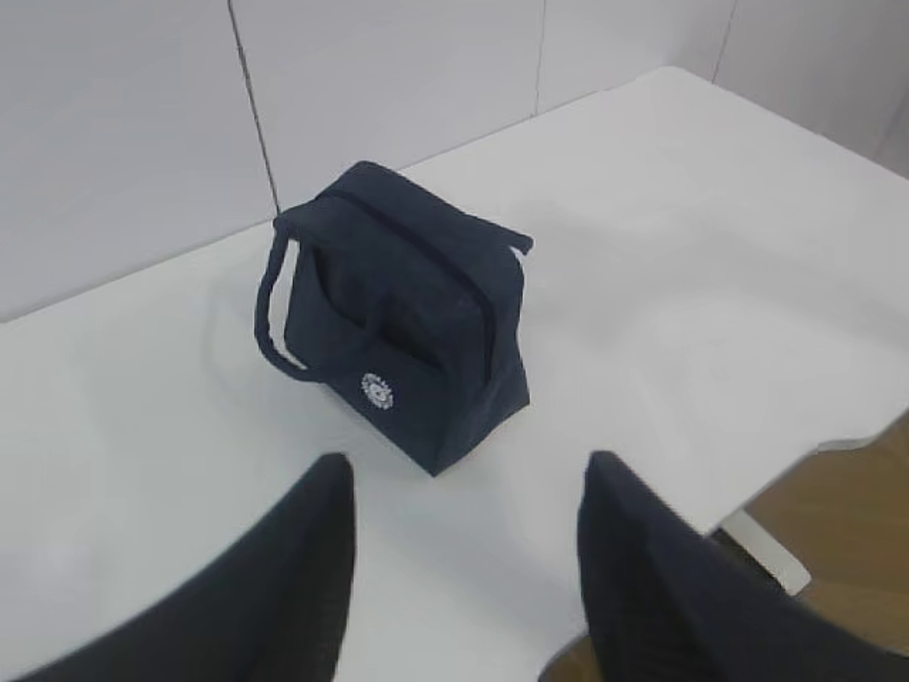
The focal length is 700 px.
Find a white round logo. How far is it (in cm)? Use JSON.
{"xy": [377, 391], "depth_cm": 56.7}
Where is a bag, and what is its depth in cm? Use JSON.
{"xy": [405, 311], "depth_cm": 48.8}
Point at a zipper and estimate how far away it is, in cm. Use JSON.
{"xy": [387, 220], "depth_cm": 52.6}
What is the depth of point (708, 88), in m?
1.022
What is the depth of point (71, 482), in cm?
57.8
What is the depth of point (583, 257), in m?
0.768
